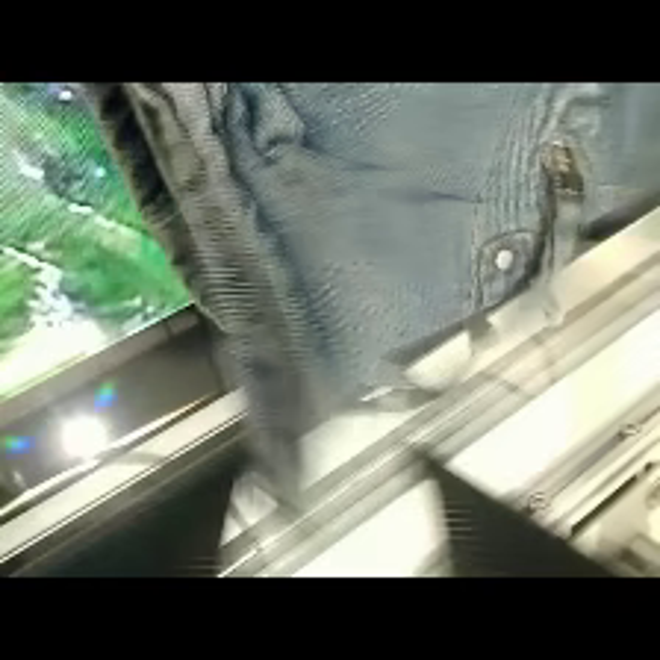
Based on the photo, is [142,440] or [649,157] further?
[649,157]

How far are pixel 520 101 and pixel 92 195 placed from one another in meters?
0.174

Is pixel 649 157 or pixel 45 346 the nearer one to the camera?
pixel 45 346

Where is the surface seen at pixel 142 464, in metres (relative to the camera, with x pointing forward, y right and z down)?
(0.241, -0.056, 0.042)

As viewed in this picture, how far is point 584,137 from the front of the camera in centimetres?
30.8

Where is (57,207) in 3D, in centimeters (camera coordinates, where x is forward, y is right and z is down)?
(20.1, -7.1, -3.8)

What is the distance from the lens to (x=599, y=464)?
1.135 feet

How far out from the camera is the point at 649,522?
1.186 ft

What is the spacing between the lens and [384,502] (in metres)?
0.306

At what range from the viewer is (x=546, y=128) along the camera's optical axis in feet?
0.966

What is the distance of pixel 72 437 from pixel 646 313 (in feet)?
0.941

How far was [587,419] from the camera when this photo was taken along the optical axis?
1.175ft

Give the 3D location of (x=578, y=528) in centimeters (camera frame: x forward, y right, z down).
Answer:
(33.6, 12.9, 8.9)

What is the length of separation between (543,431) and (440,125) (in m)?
0.162

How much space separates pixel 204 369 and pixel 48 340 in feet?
0.176

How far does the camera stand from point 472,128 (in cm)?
27.5

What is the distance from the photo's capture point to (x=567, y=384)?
0.346m

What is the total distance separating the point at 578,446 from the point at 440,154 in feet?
0.588

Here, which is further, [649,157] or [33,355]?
[649,157]

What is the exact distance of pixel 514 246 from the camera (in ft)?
1.005

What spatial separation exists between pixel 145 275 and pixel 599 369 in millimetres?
239
